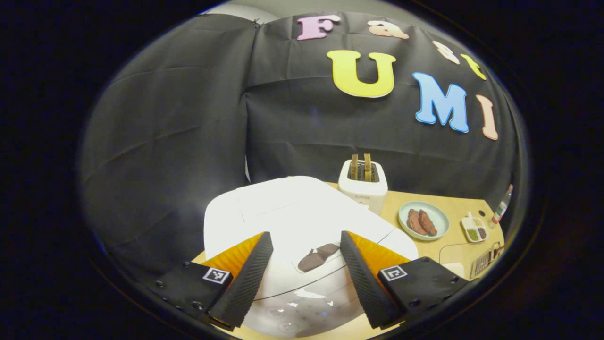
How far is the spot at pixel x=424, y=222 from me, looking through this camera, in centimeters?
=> 34.7 cm
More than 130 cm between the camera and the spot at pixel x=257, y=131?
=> No
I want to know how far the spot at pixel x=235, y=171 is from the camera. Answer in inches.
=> 33.6 in
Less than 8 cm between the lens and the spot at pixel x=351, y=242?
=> No
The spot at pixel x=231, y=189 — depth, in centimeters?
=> 84.6 cm
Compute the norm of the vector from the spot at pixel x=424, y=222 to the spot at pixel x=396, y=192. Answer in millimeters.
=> 262 mm
